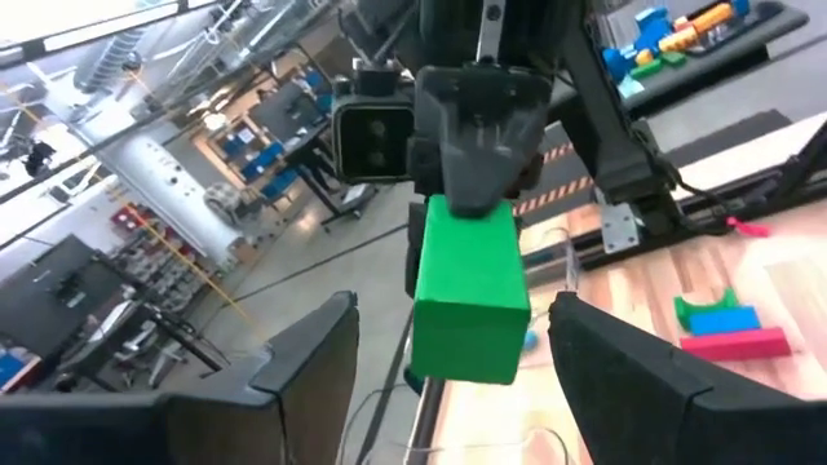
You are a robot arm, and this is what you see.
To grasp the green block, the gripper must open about 3cm.
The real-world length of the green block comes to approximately 5cm.
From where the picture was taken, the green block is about 11cm away.
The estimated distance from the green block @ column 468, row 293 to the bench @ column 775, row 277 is 54cm.
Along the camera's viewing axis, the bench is 47cm out.
